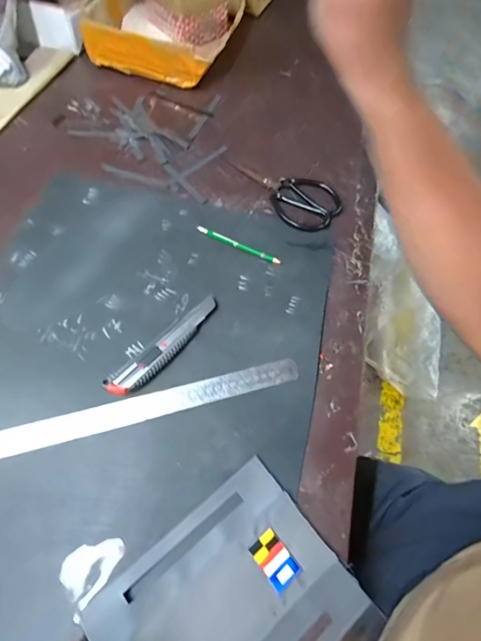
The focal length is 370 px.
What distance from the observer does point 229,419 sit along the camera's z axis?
0.426 meters

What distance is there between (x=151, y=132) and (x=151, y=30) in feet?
1.243

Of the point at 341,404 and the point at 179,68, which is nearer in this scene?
the point at 341,404

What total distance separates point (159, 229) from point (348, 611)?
525 millimetres

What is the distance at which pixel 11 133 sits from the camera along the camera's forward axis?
660mm

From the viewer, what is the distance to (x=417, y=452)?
1.175m

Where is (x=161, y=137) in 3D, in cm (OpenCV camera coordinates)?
(-14.0, -32.6, 65.2)

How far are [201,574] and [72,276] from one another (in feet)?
1.323

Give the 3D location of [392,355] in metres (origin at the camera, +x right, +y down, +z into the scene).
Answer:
(0.528, 0.122, 1.271)

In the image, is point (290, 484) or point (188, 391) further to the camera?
point (188, 391)

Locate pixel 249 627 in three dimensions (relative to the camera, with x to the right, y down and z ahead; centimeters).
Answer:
(0.8, 28.9, 34.4)

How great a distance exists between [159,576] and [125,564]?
0.036 m

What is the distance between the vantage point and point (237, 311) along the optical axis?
0.496m

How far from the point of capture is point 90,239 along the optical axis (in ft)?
1.802

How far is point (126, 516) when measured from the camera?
0.378 metres

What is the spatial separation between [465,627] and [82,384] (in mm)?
437

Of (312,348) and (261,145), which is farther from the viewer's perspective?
(261,145)

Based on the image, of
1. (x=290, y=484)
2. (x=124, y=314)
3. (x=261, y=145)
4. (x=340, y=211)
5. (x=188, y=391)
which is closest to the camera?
(x=290, y=484)

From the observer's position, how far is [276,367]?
0.459m

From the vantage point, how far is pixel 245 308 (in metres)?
0.499

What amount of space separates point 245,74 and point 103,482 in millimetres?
862

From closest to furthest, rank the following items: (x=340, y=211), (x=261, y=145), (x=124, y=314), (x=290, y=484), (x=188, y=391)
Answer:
(x=290, y=484), (x=188, y=391), (x=124, y=314), (x=340, y=211), (x=261, y=145)

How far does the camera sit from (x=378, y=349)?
4.299ft
